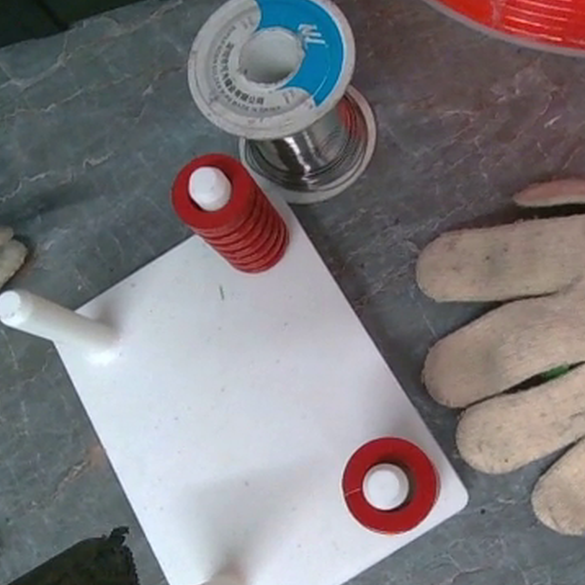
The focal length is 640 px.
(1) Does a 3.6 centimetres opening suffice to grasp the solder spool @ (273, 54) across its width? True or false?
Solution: False.
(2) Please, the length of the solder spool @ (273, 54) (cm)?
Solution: Roughly 8.6 centimetres.
